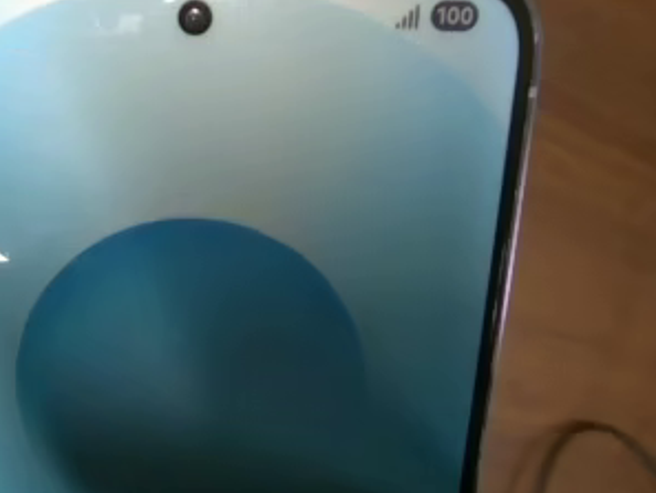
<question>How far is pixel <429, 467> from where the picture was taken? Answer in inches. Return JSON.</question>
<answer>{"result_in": 3.5}</answer>
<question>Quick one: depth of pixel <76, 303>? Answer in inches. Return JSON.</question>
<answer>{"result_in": 3.0}</answer>
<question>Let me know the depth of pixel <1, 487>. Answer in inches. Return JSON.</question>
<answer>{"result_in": 3.1}</answer>
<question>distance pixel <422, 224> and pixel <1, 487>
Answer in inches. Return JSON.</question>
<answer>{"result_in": 2.3}</answer>
